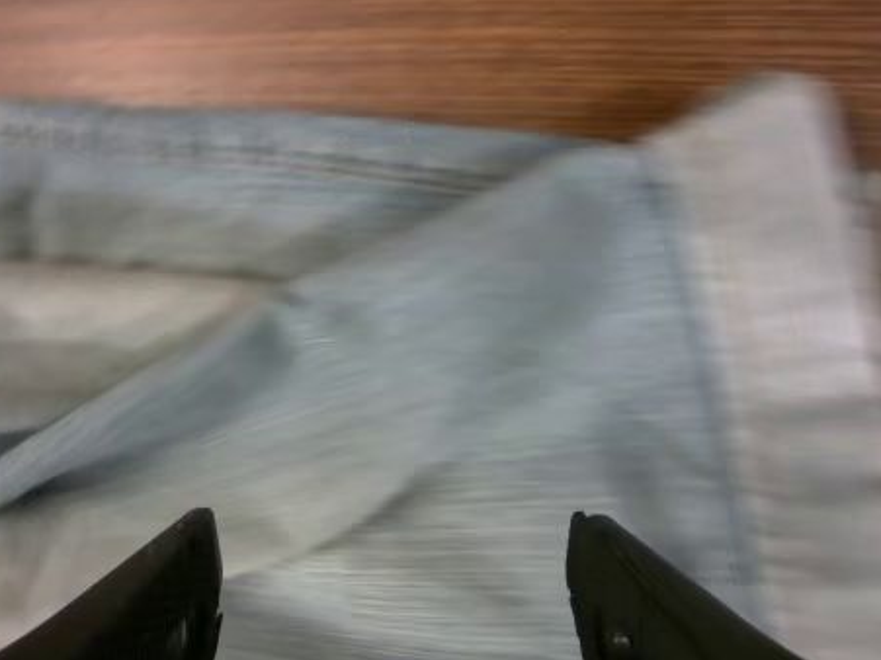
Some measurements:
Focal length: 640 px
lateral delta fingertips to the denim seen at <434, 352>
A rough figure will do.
8 millimeters right.
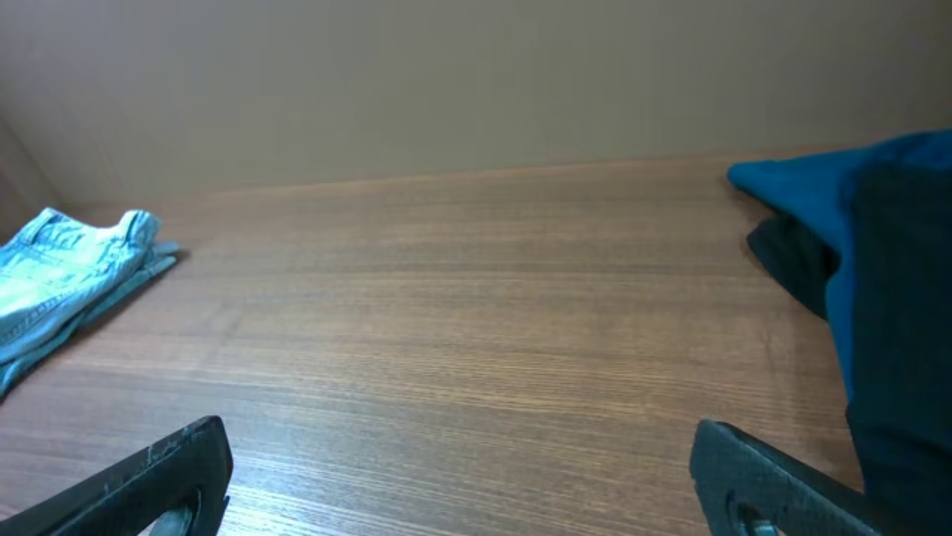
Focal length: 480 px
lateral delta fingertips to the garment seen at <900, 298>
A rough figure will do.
254 millimeters right.
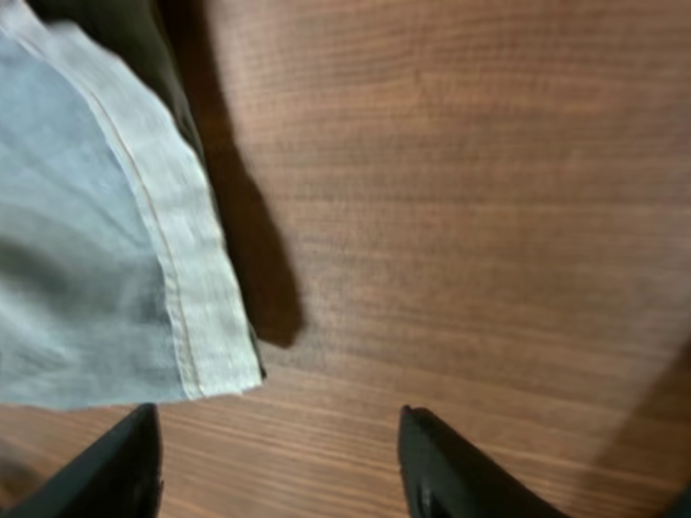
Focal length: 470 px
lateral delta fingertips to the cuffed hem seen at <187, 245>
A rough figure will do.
39 millimeters left.
